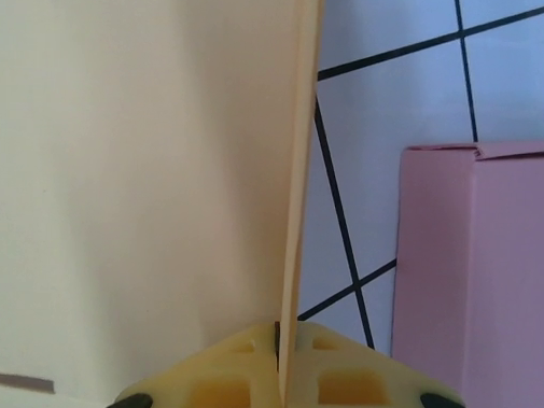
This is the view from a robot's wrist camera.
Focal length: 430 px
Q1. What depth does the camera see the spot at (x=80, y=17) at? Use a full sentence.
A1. The spot at (x=80, y=17) is at a depth of 13.9 centimetres.

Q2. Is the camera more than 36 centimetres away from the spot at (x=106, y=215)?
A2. nope

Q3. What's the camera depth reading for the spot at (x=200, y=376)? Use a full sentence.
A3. From the viewpoint of this photo, the spot at (x=200, y=376) is 7.0 centimetres away.

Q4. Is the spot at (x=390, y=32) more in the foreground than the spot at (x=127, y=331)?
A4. nope

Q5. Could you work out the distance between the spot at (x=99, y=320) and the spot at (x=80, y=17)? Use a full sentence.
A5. Measured in 3D, the distance from the spot at (x=99, y=320) to the spot at (x=80, y=17) is 10.5 centimetres.

